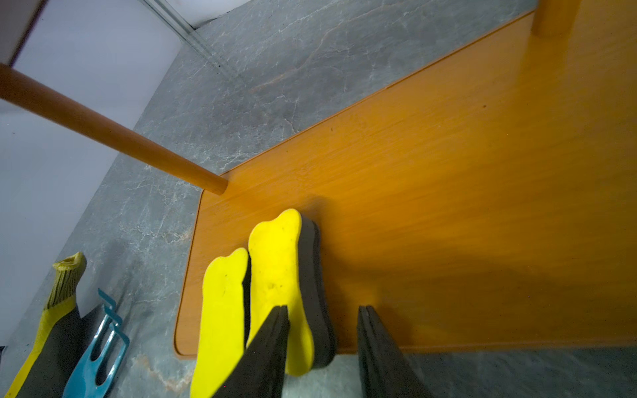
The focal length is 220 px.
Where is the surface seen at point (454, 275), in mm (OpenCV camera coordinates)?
(55, 31, 91)

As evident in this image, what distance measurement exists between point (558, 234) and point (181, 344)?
21.8 cm

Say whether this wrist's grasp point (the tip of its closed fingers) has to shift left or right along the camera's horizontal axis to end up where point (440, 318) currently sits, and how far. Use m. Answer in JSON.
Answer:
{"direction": "right", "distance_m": 0.047}

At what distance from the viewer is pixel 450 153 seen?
0.365 feet

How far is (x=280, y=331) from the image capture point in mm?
83

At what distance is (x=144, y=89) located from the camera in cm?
49.9

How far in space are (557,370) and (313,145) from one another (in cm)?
15.1

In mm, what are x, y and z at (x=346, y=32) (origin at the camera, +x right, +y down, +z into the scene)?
(25, -139, 207)

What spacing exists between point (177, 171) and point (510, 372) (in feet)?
0.688

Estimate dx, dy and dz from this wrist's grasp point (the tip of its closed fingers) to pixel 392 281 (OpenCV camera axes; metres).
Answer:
(0.033, -0.013, 0.007)

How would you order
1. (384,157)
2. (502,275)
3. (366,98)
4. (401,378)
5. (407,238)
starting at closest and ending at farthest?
(401,378) → (502,275) → (407,238) → (384,157) → (366,98)

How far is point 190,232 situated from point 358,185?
181mm

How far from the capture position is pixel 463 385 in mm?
83

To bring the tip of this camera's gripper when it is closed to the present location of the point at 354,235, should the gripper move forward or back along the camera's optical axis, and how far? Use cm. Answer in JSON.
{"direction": "forward", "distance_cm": 2.5}

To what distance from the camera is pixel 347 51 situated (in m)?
0.196

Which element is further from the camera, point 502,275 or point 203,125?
point 203,125

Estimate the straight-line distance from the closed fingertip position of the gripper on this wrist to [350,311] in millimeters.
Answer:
19

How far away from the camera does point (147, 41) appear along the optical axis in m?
0.499

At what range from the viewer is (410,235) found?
0.345 feet

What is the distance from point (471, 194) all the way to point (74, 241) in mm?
610

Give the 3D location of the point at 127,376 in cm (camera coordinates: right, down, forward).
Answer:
(-16.4, 14.6, 19.0)

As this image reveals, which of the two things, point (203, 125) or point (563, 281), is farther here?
point (203, 125)

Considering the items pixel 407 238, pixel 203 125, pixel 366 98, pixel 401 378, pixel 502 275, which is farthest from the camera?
pixel 203 125

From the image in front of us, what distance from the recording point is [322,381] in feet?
0.359

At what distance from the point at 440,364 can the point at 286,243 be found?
3.08 inches

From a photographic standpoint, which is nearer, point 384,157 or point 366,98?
point 384,157

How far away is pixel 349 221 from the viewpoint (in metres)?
0.125
